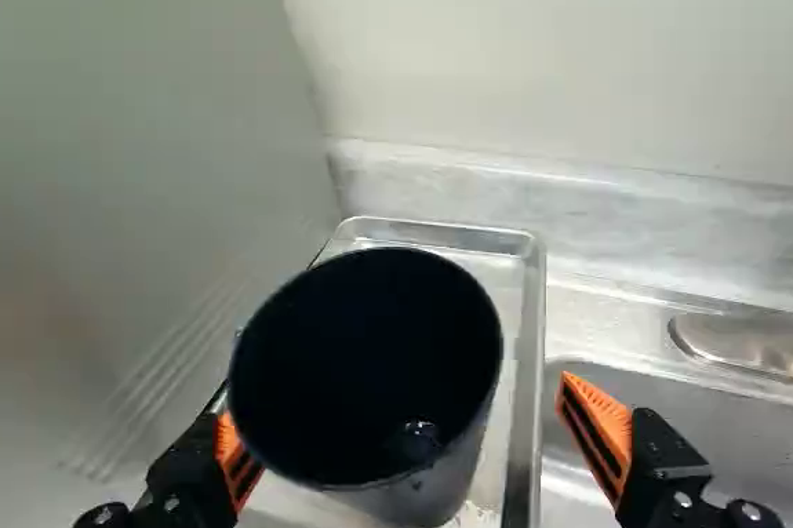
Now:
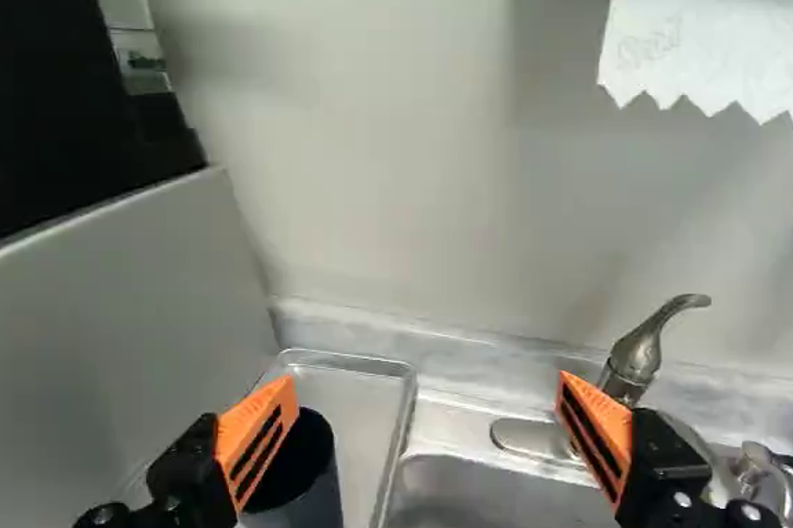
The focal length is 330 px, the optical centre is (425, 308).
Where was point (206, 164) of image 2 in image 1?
out of view
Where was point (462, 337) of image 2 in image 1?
[634, 183]
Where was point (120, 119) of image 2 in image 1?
out of view
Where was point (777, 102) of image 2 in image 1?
out of view
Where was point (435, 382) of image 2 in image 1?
[572, 261]
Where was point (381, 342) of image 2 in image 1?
[492, 201]
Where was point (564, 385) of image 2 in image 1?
moved
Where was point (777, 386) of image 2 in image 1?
out of view
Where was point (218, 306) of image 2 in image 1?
[246, 108]
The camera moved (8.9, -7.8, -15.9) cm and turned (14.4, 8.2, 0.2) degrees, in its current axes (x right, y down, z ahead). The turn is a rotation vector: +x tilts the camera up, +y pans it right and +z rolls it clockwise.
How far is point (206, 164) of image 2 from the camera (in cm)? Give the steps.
Match in image 1: out of view, so can't triangulate
Estimated depth ~ 35.7 cm
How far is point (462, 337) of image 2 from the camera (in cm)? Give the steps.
Match in image 1: (634, 183)
Lens distortion: small
With the camera's turn undone = (634, 183) rotated by (-14.4, -8.2, -0.2) degrees = (563, 276)
Parallax in x = 563 - 462 = 101 px
Pixels from centre = 563 - 425 = 138 px
Depth = (focal length * move right - pixels from centre * move ahead) / parallax = (330 * 8.9 - 138 * (-15.9)) / 101 = (2937 - (-2194.2)) / 101 = 5131.2 / 101 = 50.8 cm
